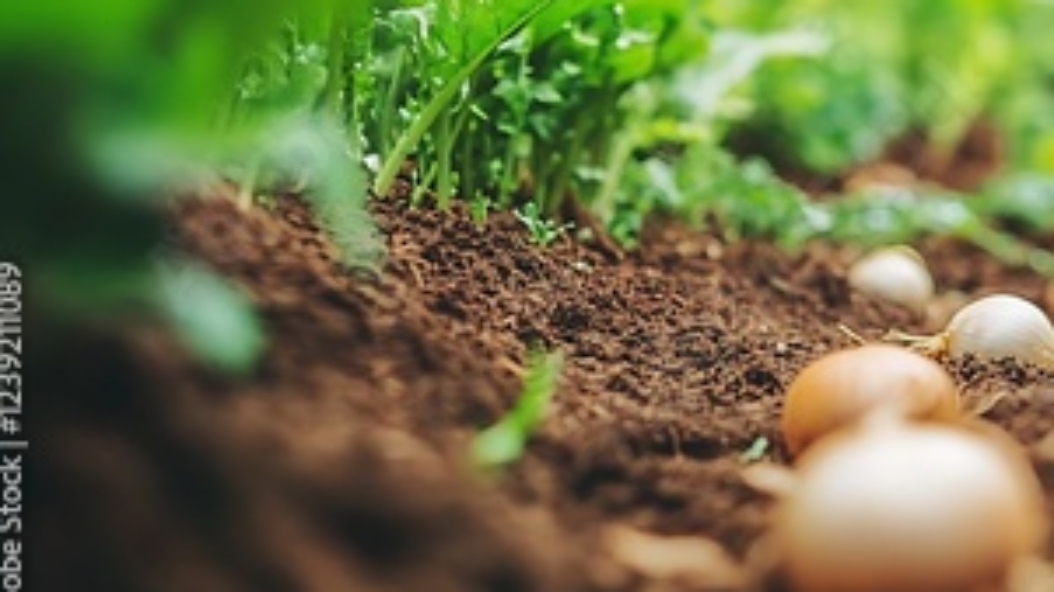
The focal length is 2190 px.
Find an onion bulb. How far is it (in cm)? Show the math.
Position in the image: (905, 516)
Endpoints: (775, 544), (1038, 488)
Span in the image = √((1038 − 775)² + (544 − 488)²) = 269 px
Actual span ≈ 6.9 cm
Distance from the camera = focal length × actual span ÷ span in the image = 2190 × 6.9 ÷ 269 = 56.2 cm
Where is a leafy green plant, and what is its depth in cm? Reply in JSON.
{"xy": [516, 54], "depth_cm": 89.1}
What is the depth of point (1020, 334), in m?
0.82
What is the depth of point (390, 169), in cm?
83.6
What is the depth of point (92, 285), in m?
0.54
